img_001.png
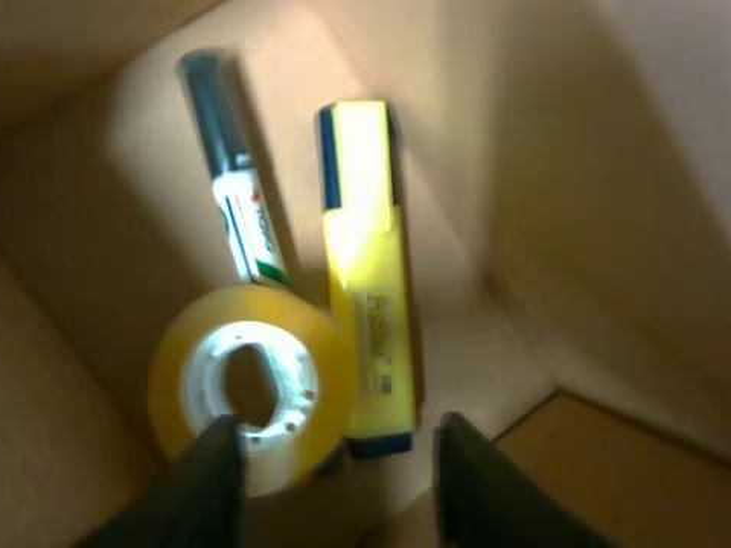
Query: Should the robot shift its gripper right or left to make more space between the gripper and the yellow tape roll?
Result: right
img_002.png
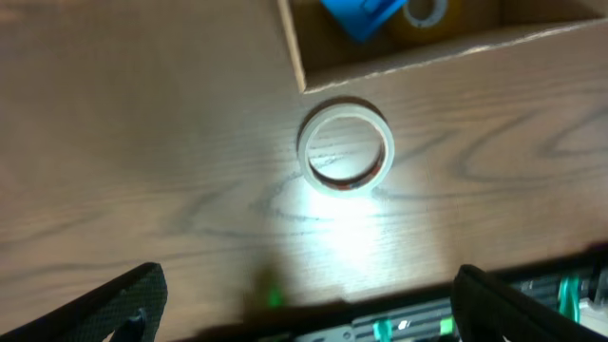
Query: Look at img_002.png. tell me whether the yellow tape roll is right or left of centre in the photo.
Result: right
